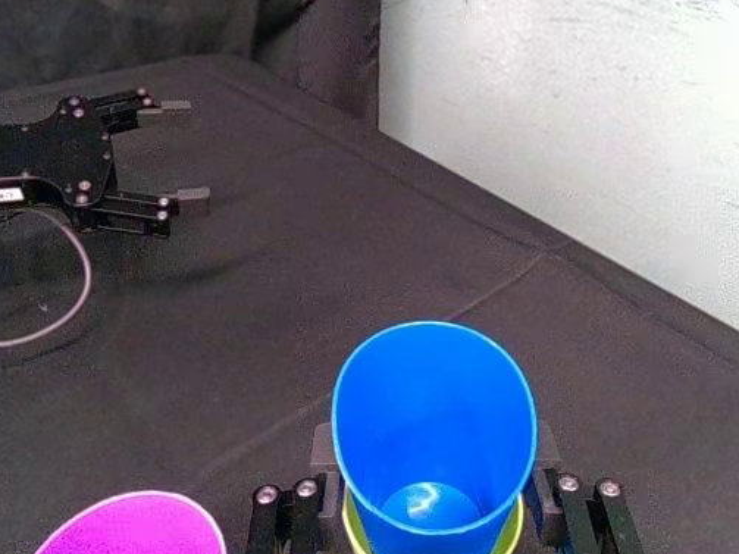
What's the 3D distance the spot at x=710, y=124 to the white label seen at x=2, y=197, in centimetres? ~64.3 centimeters
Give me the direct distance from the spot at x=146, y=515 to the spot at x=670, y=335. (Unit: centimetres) ~33.8 centimeters
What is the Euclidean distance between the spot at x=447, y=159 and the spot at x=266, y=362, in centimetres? ~68.6 centimeters
